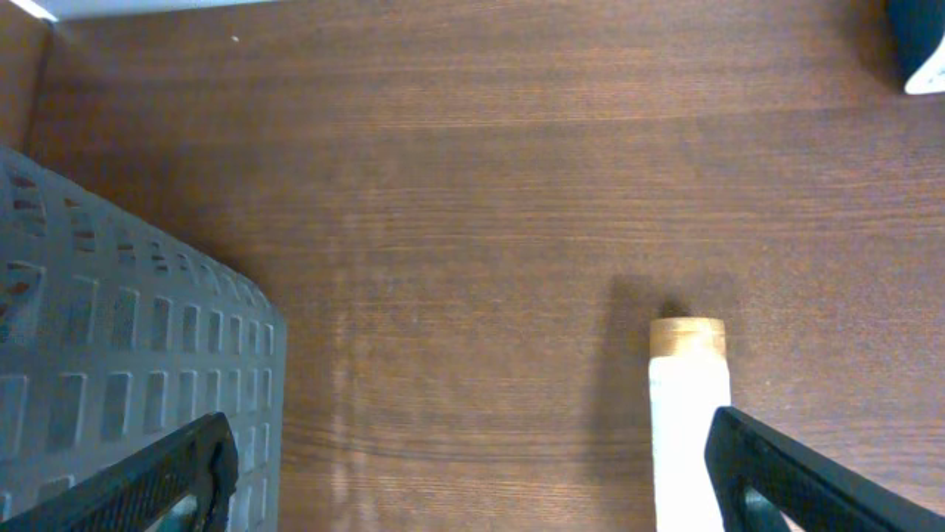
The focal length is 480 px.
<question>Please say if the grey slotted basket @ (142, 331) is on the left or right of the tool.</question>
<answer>left</answer>
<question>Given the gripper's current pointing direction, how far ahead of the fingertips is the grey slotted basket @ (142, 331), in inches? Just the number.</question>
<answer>4.4</answer>
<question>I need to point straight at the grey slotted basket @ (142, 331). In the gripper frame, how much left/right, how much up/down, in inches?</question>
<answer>6.0 to the left / 2.0 down</answer>
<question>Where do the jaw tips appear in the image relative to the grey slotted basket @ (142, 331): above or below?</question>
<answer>below</answer>
